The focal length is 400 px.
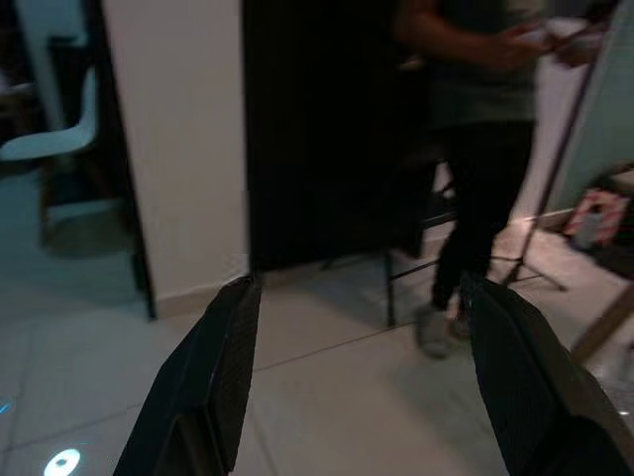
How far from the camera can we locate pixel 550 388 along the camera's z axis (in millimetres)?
68

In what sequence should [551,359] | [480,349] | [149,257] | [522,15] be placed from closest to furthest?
[551,359] < [480,349] < [522,15] < [149,257]

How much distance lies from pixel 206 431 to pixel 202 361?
1.2 cm

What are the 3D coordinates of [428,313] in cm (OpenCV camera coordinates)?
(35.5, 25.5, 127.6)

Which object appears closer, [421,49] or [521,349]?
[521,349]

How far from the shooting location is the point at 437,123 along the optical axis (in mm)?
1052

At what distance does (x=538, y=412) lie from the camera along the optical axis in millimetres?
74

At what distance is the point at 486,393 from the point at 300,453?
0.938m

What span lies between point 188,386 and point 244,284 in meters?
0.029

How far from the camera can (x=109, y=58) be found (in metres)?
0.952

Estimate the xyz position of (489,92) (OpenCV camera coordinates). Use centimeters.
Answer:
(41.5, -33.3, 96.4)

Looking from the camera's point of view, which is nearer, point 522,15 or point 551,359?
point 551,359

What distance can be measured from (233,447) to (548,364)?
6.2 centimetres

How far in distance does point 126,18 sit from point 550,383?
3.686 feet

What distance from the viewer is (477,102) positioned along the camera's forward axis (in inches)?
38.42

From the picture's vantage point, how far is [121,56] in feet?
3.168

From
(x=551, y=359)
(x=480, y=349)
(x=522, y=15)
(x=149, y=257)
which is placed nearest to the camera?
(x=551, y=359)

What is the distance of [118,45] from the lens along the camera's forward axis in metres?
0.952

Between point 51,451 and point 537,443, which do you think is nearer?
point 537,443

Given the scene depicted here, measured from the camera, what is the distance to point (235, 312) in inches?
3.22

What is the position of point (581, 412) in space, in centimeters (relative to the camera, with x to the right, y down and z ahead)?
(4.3, 2.9, 6.6)

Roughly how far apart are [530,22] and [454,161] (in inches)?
13.44

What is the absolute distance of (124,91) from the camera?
3.288 feet
